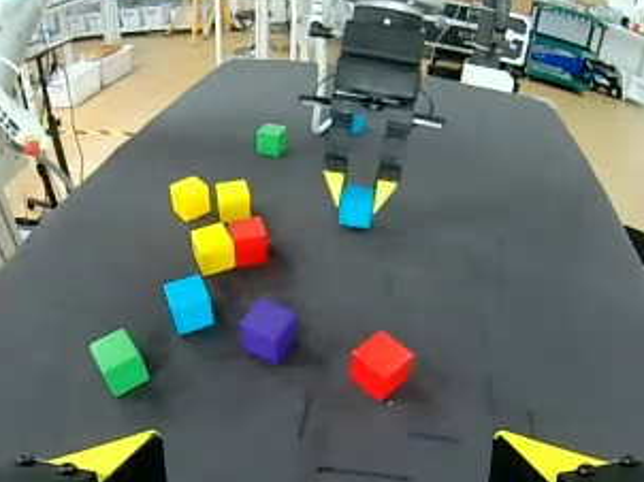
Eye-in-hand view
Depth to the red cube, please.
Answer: From the look of it, the red cube is 291 mm from the camera.
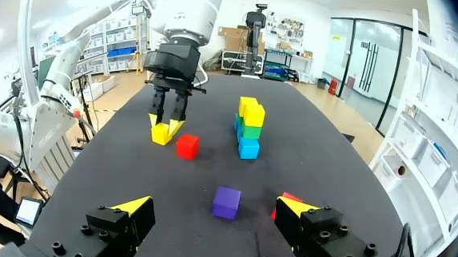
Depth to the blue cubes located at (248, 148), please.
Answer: From the look of it, the blue cubes located at (248, 148) are 292 mm from the camera.
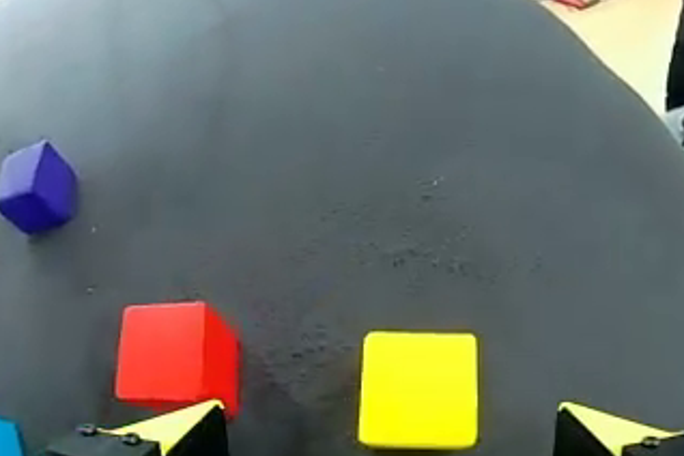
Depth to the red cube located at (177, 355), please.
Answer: From the look of it, the red cube located at (177, 355) is 121 mm from the camera.
